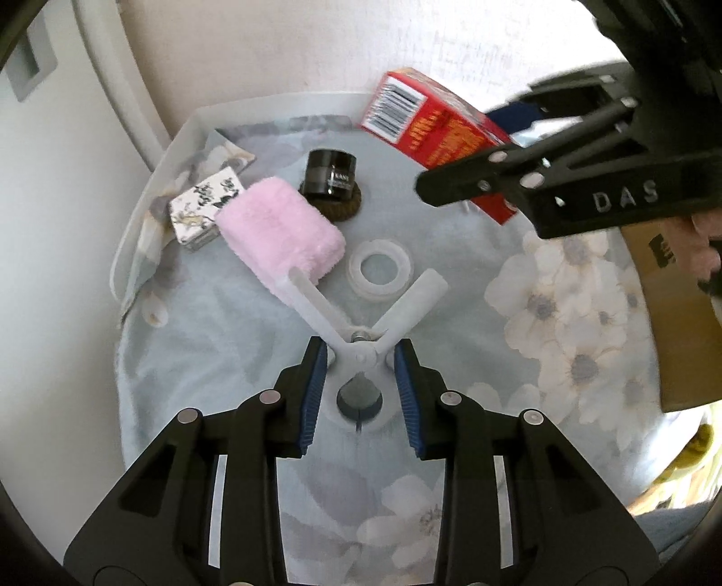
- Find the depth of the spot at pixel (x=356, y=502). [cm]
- 12.8 cm
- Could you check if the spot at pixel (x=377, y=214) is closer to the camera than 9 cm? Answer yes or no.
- no
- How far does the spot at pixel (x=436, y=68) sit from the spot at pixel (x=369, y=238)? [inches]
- 7.9 in
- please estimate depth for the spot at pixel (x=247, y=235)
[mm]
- 156 mm
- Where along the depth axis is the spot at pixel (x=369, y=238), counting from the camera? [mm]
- 201 mm
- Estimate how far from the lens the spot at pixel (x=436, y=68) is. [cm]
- 20.6 cm
